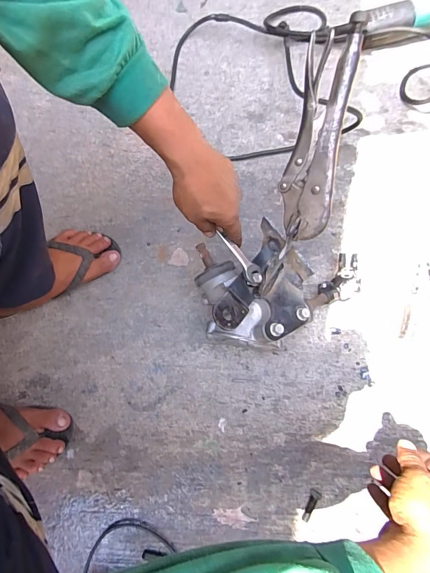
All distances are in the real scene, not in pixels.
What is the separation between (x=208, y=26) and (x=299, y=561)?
90.3 centimetres

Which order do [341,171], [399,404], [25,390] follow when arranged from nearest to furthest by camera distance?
[25,390] → [399,404] → [341,171]

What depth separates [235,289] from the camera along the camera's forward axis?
0.483 meters

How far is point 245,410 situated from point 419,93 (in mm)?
710

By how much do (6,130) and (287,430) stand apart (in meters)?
0.543

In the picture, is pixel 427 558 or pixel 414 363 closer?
pixel 427 558

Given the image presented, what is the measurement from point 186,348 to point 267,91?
1.786 feet

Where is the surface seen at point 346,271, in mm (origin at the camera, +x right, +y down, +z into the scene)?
(210, -22, 611)

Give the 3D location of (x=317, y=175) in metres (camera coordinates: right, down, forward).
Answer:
(0.109, -0.121, 0.412)

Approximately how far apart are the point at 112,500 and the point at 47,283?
351 mm

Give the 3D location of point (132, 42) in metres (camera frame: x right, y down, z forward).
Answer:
(-0.073, -0.207, 0.300)

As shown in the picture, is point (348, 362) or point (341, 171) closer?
point (348, 362)

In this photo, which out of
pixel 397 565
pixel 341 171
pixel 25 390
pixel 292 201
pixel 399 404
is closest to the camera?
pixel 397 565

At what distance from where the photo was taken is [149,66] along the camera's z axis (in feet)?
1.058

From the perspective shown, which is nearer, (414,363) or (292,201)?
(292,201)

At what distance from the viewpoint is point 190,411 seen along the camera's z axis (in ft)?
1.837

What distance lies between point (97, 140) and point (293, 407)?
1.997ft

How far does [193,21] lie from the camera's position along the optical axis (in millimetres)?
772

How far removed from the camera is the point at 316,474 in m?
0.558

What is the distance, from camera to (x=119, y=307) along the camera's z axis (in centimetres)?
59.2

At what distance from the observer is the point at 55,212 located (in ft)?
2.077

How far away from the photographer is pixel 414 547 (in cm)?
30.5

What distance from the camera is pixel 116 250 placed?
596 mm
